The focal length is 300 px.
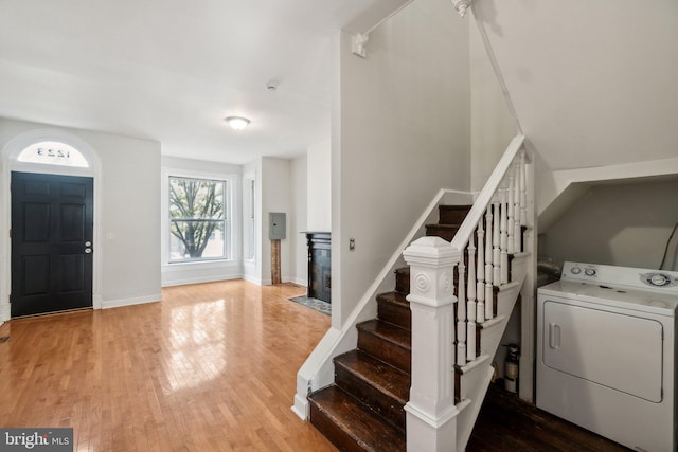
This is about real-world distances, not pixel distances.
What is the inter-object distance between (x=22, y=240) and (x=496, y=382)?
19.0 ft

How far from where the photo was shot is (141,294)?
4824 millimetres

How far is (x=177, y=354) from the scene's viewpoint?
116 inches

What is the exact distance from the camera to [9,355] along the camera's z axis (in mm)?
2926

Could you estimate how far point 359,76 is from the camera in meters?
2.28

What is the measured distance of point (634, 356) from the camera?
1.70 m

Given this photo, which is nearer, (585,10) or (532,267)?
(585,10)

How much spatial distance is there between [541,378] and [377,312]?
1.18 m

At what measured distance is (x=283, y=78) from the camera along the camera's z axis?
9.64 feet

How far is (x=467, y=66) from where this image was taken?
3.32 meters

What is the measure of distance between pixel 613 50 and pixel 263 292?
527cm

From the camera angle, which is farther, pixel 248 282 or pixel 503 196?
pixel 248 282

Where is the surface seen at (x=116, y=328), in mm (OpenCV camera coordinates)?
(-2720, 1253, 3674)

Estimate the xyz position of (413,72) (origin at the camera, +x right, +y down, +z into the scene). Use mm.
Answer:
(666, -1370, 2686)

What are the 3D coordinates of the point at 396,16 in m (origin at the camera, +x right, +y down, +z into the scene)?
(0.50, -1.80, 2.59)

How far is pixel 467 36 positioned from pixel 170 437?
4469 millimetres

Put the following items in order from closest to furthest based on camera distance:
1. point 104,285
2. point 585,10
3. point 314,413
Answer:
point 585,10
point 314,413
point 104,285

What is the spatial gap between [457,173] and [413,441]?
246 centimetres

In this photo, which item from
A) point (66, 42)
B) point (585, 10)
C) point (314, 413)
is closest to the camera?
point (585, 10)

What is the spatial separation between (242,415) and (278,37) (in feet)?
8.90

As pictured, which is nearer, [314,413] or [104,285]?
[314,413]

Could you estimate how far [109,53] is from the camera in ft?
8.03

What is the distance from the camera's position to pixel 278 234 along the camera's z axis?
6.23 metres
